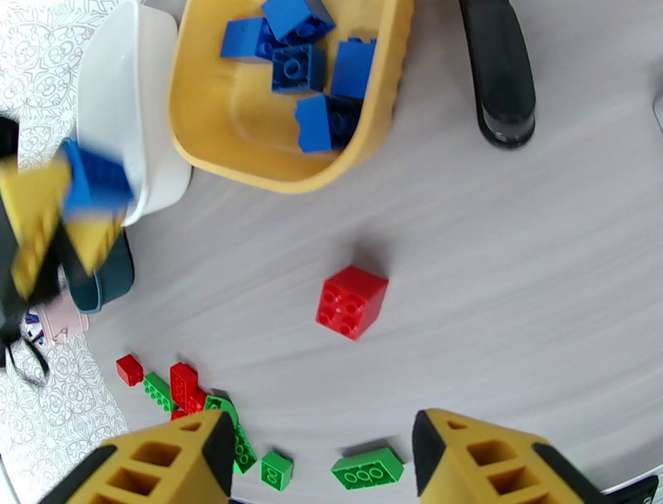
Counting pixel rows from the top of the image, which of the blue brick at (297, 21) or the red four-stud square brick at (353, 294) has the higher row index? The red four-stud square brick
If the picture loses rows of pixels from its top, does the red four-stud square brick at (353, 294) outlast the blue brick at (297, 21)? Yes
